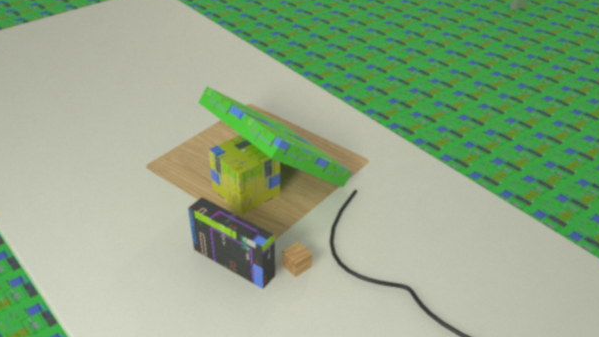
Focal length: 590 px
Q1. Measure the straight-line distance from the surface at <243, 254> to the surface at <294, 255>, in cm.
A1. 6.8 cm.

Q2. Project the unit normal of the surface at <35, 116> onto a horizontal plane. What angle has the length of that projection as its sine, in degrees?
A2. 0 degrees.

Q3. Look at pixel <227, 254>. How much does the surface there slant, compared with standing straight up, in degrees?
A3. 0 degrees.

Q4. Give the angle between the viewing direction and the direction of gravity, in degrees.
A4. 52 degrees.

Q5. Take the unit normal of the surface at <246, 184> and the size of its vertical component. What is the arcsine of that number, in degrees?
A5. 0 degrees.

